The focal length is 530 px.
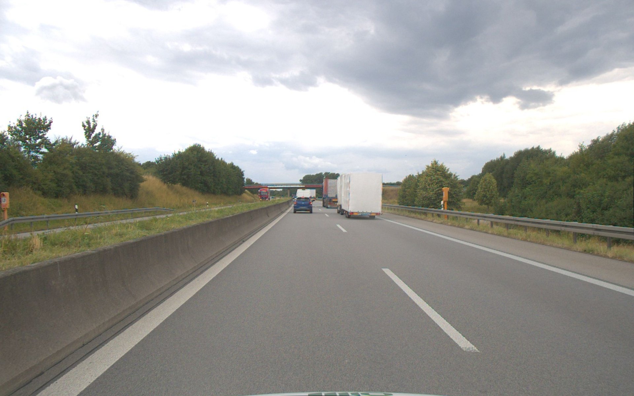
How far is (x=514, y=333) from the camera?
608 centimetres

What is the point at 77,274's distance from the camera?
19.0 ft

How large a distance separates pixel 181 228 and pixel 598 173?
53745 mm

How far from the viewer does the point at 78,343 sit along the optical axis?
522 centimetres

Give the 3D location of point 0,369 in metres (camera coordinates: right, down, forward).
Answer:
(-2.42, 1.25, 4.00)

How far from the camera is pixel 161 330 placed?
599 centimetres

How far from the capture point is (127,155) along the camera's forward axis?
2692 inches

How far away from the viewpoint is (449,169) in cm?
7389

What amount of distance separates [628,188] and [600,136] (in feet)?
73.7

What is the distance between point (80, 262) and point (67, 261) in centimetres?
34

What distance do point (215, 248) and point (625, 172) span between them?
50095 millimetres

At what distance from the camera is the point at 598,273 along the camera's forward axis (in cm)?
1111

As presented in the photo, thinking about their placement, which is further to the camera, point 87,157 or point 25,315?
point 87,157

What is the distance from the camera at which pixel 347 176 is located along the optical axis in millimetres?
38032

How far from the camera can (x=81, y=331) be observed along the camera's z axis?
536cm

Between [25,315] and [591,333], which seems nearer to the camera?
[25,315]

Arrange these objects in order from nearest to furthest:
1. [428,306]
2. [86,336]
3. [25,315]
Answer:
[25,315]
[86,336]
[428,306]

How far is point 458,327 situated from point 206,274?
222 inches

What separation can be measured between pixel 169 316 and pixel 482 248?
38.6ft

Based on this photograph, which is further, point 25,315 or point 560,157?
point 560,157

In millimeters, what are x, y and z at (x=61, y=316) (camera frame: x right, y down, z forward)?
(-2557, 1143, 5234)

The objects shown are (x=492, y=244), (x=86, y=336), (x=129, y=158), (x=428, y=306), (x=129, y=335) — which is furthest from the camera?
(x=129, y=158)

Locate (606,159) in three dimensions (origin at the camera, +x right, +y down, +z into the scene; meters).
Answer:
(30.41, -3.63, 57.03)
